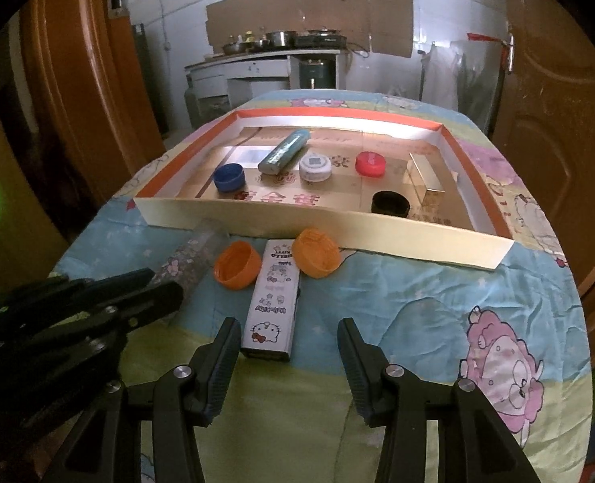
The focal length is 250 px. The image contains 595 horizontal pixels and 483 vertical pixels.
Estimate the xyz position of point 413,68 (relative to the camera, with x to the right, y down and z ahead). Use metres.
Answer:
(0.925, -1.396, 1.449)

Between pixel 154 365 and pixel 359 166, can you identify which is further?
pixel 359 166

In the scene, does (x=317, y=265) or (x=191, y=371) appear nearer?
(x=191, y=371)

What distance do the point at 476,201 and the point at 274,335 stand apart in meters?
0.203

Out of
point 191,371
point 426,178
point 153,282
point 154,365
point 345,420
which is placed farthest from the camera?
point 426,178

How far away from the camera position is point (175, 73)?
1.982 meters

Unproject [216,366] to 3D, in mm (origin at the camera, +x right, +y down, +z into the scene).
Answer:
(-29, 44, 77)

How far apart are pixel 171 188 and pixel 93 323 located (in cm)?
18.3

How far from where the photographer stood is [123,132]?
0.249 m

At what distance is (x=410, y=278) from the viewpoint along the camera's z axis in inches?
5.67

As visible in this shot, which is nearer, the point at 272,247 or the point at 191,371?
the point at 191,371

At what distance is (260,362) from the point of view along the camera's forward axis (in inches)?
4.53

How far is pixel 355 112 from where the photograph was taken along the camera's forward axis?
0.295 metres

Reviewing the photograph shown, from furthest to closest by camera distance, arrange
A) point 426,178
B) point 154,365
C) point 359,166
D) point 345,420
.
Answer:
point 359,166
point 426,178
point 154,365
point 345,420

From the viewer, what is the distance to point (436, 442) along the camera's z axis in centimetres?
7.5

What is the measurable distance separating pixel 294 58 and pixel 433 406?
6.031 ft

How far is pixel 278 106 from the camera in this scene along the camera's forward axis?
446mm

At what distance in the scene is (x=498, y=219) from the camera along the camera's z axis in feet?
0.465

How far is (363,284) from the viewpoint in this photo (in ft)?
0.472

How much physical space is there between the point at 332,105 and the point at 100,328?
1.632ft

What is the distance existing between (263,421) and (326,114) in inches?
13.40

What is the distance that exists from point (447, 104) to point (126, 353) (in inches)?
61.41

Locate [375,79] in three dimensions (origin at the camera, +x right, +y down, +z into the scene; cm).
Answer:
(63.3, -131.5, 161.7)
